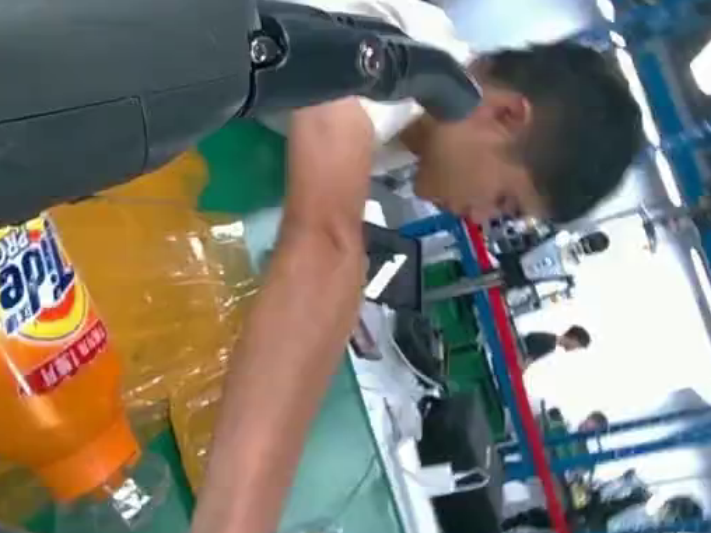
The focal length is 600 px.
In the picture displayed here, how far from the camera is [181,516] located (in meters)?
0.415

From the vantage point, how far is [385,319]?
1.033 meters

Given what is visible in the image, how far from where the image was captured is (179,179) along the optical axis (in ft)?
1.746

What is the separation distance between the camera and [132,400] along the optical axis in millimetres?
398
